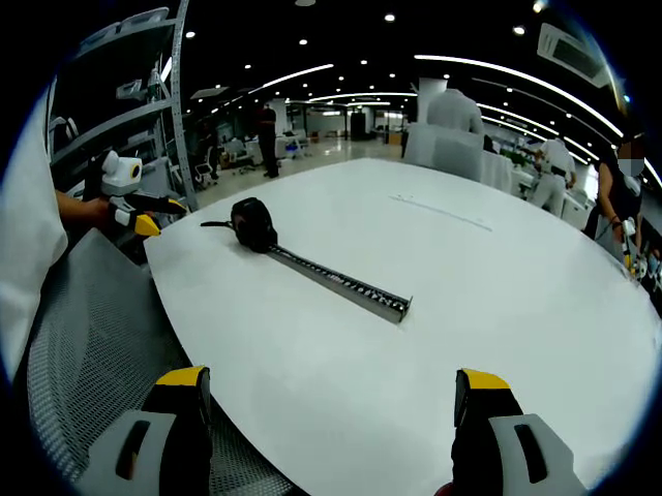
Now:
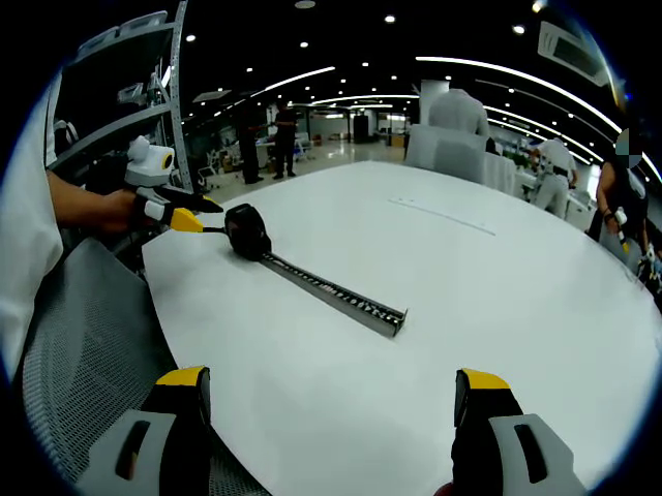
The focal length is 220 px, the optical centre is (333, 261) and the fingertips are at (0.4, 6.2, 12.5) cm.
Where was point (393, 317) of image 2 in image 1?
[399, 304]
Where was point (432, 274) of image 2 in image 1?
[434, 265]
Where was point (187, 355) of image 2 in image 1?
[196, 346]
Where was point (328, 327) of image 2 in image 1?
[336, 314]
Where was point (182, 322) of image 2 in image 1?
[189, 313]
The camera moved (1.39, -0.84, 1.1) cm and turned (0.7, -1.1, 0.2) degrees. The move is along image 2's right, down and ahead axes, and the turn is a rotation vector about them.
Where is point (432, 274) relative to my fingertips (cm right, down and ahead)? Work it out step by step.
Match in image 1: (434, 265)
Lens distortion: small
Corrected for the turn = (434, 265) rotated by (-0.7, 1.1, -0.2) degrees = (439, 267)
Parallax in x = 439 - 432 = 7 px, too small to triangulate
Estimated depth: about 28.2 cm
Right of the camera: about 13.7 cm
Down from the camera: about 1.7 cm
From the fingertips = (right, down, depth) - fingertips = (13.7, 1.7, 28.2) - (0.4, 6.2, 12.5) = (13.3, -4.5, 15.7) cm
Between the fingers? no
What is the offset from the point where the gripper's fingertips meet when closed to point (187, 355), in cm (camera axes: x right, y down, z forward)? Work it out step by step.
Match in image 1: (196, 346)
Lens distortion: too large to triangulate
Estimated depth: about 18.9 cm
Right of the camera: about -16.3 cm
Down from the camera: about 10.5 cm
From the fingertips = (right, down, depth) - fingertips = (-16.3, 10.5, 18.9) - (0.4, 6.2, 12.5) = (-16.7, 4.3, 6.4) cm
Between the fingers? no
